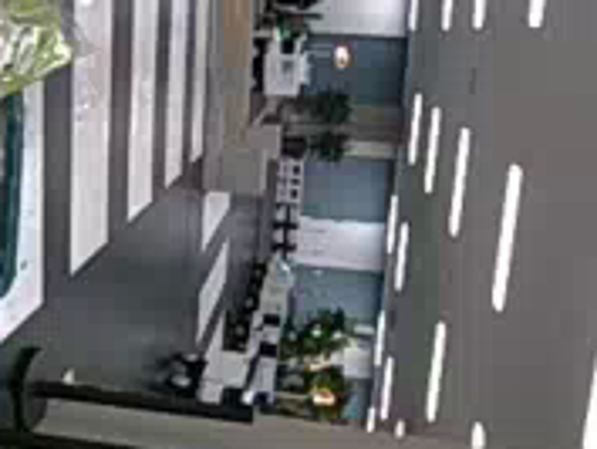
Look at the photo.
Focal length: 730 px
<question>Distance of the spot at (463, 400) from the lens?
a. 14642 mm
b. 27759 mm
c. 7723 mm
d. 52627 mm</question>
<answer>c</answer>
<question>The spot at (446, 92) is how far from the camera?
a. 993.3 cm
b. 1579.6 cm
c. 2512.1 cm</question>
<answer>a</answer>
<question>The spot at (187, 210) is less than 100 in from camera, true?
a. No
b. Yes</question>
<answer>a</answer>
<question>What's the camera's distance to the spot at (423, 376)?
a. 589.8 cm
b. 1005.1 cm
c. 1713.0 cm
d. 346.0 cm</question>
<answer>b</answer>
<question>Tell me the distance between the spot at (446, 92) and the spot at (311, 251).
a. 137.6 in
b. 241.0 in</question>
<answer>b</answer>
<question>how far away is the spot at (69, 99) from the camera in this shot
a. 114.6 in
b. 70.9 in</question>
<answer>a</answer>
